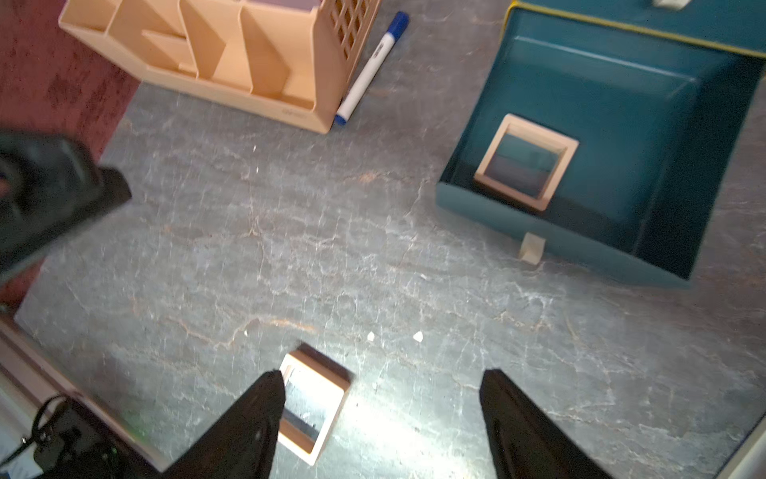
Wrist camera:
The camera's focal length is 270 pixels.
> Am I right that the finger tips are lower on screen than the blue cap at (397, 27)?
Yep
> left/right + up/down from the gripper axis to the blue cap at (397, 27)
Right by 2.0cm, up by 15.2cm
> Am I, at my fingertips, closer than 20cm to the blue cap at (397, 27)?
Nope
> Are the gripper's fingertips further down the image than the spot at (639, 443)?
Nope
